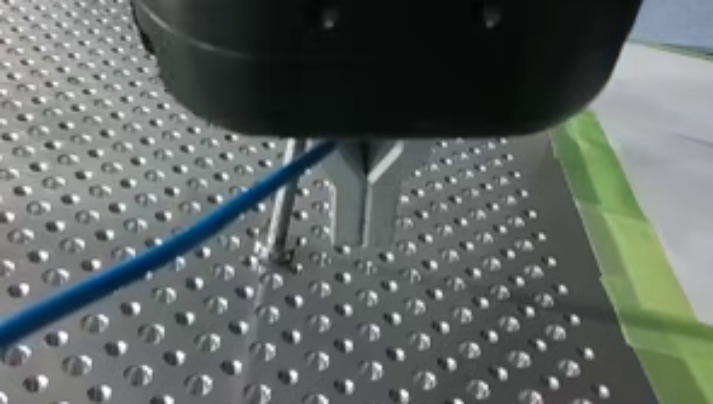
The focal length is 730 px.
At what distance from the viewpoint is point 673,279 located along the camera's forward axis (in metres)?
0.37

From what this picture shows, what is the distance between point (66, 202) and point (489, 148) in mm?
246

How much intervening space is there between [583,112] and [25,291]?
1.296ft

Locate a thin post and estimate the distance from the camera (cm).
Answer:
[279,231], 30.5 cm

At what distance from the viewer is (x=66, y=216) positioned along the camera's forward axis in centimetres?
29.9

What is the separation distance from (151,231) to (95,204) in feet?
0.09

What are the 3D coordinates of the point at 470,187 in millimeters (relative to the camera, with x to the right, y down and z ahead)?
(61, -8, 399)

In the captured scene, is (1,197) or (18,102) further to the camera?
(18,102)

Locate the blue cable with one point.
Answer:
[88,298]

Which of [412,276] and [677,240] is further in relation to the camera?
[677,240]

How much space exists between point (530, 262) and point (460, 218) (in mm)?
40

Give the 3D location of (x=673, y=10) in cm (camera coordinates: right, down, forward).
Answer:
(33.0, -20.0, 79.3)

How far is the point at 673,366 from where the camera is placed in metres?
0.31

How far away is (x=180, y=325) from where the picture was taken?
0.26 metres

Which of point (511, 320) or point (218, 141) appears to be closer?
point (511, 320)

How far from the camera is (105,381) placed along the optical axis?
235 mm

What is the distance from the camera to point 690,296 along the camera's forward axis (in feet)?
1.20

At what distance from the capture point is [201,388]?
0.25 meters

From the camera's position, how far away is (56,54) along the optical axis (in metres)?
0.42
